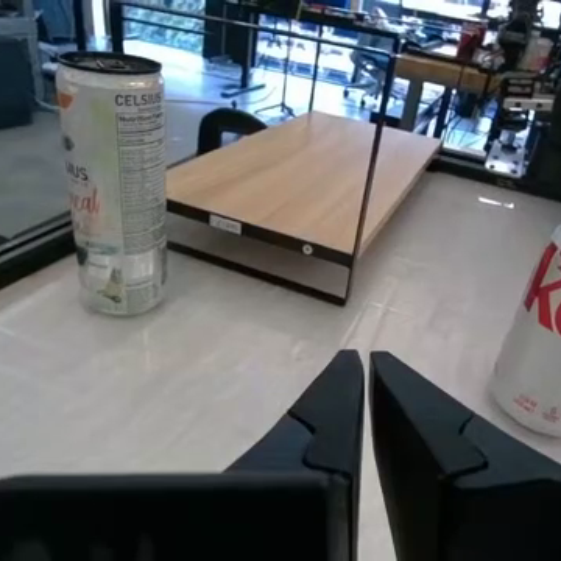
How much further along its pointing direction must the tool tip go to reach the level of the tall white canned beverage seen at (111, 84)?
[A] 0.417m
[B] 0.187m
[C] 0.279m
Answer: [B]
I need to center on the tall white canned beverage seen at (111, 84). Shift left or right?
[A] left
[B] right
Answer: [A]
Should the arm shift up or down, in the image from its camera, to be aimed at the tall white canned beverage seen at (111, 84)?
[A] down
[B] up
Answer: [B]
